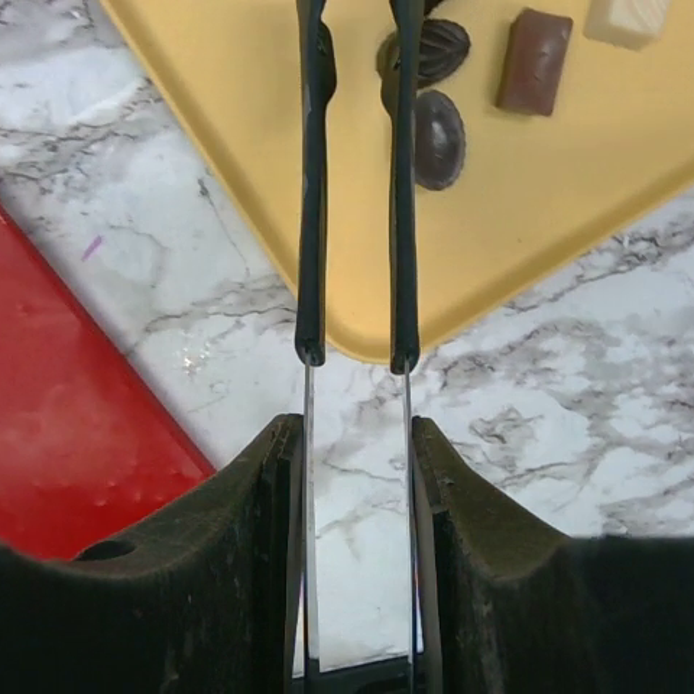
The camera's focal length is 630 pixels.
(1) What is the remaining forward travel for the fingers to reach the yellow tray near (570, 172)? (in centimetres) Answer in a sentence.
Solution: The axial distance from the jaws to the yellow tray near (570, 172) is 15.0 cm.
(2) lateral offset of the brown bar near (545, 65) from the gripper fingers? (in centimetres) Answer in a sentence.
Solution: To be in line with the brown bar near (545, 65), the fingertips should slide 6.8 cm right.
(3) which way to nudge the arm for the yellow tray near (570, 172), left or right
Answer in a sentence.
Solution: From the hand's current position, the yellow tray near (570, 172) is to the right.
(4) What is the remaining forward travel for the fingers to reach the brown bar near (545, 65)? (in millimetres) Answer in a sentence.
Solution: The fingertips would draw level with the brown bar near (545, 65) after a forward move of 154 mm.
